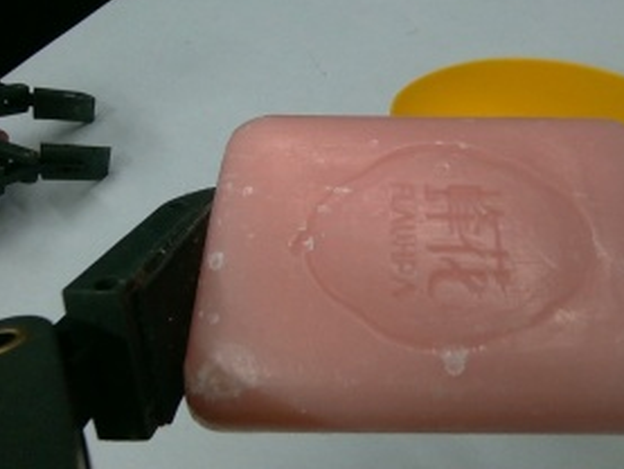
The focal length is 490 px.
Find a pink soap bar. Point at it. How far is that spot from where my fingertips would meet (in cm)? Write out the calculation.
Where the fingertips would meet: pixel (425, 226), depth ≈ 11.2 cm
Pink soap bar: pixel (444, 285), depth ≈ 7.1 cm
Forward = object depth − fingertip depth = 7.1 − 11.2 = -4.1 cm
Right of the fingertips ≈ 0.0 cm
Down from the fingertips ≈ 0.6 cm
Straight-line distance = √(forward² + right² + down²) = √((-4.1)² + 0.0² + 0.6²) = 4.1 cm
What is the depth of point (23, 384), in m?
0.053
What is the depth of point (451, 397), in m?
0.065
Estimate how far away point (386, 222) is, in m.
0.076
